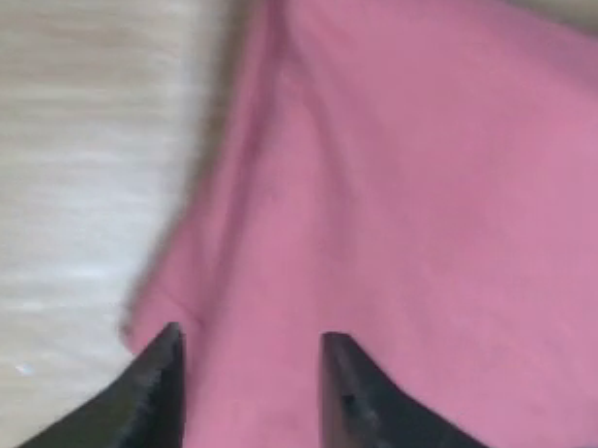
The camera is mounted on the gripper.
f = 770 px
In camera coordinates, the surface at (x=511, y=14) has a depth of 280 millimetres.
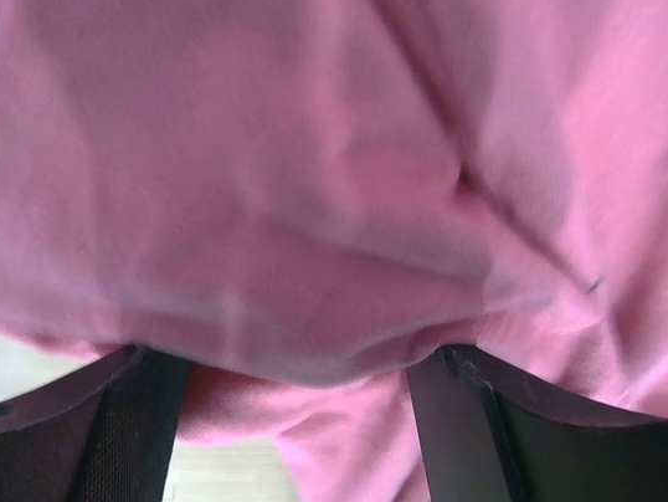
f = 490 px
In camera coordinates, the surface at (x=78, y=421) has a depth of 69 millimetres.
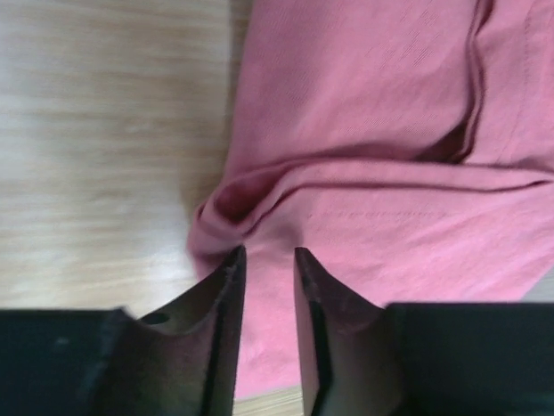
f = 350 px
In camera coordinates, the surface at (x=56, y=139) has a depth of 101 millimetres.
